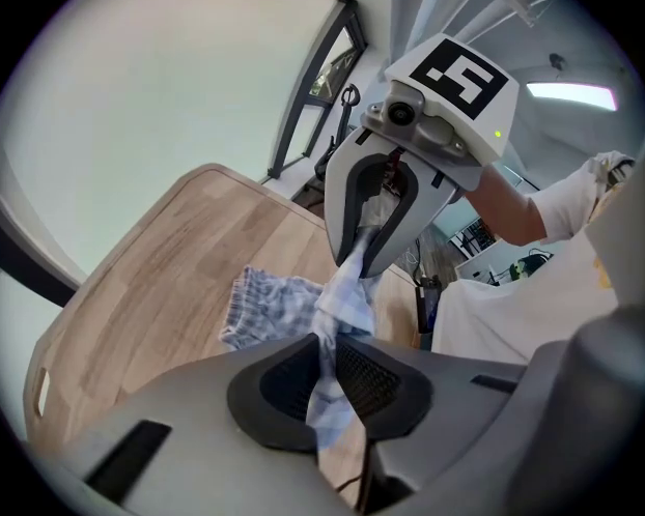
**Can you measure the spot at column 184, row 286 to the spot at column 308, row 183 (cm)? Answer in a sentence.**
The distance is about 177.7 centimeters.

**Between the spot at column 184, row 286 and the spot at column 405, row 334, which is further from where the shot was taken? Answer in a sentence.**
I'd go with the spot at column 405, row 334.

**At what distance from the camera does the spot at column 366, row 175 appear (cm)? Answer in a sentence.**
I'd say 11.3 centimeters.

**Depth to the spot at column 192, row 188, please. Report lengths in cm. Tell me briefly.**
Maybe 30.3 centimeters.

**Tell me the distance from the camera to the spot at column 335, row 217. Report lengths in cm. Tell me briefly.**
Looks like 11.5 centimeters.

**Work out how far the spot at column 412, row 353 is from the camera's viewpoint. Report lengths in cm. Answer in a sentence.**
Its depth is about 6.3 centimeters.

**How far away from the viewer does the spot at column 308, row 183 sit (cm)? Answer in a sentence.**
Its depth is about 172.8 centimeters.

